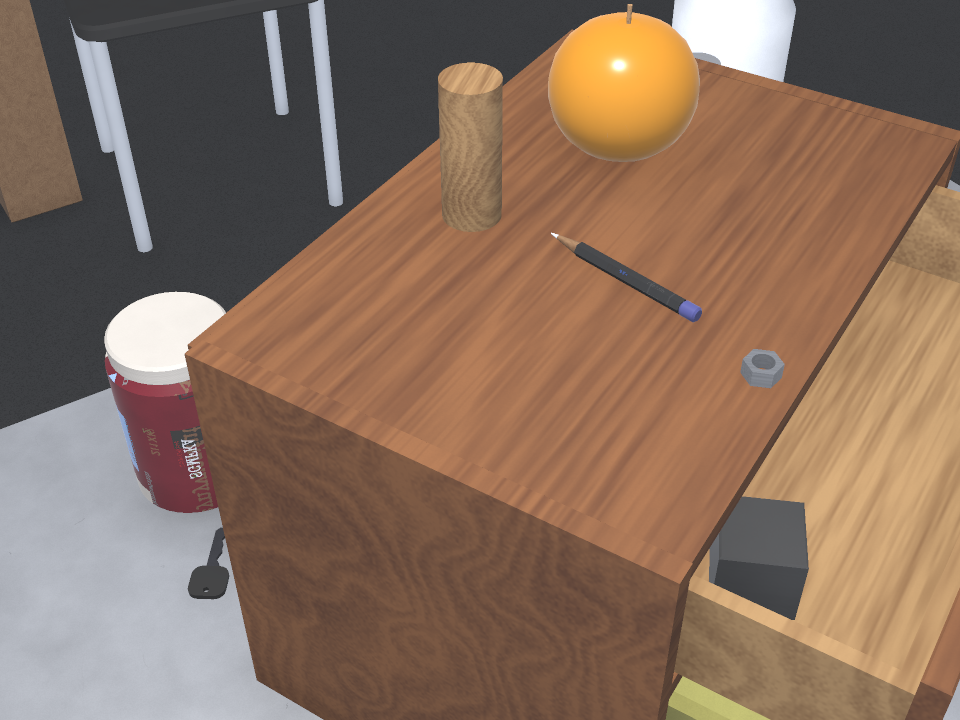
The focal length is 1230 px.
1. Next, the distance between the nut at (764,362) and pixel (517,68).
As the crow flies, the nut at (764,362) to pixel (517,68) is 238.1 cm.
2. Next, the distance between the block at (763,554) and pixel (910,583).
As the crow flies, the block at (763,554) to pixel (910,583) is 8.6 cm.
3. Next, the distance between the jar at (162,397) and the cylinder at (471,145).
As the crow flies, the jar at (162,397) to the cylinder at (471,145) is 28.2 cm.
4. Next, the distance between pixel (207,219) and pixel (801,290).
As the crow flies, pixel (207,219) to pixel (801,290) is 193.8 cm.
5. Next, the distance between pixel (739,147) and pixel (462,58).
As the crow flies, pixel (739,147) to pixel (462,58) is 226.3 cm.
6. Answer this for the image: the jar at (162,397) closer to the camera than pixel (517,68)? Reply YES or NO.
YES
7. Say the depth of the nut at (764,362).
The picture puts the nut at (764,362) at a depth of 55.5 cm.
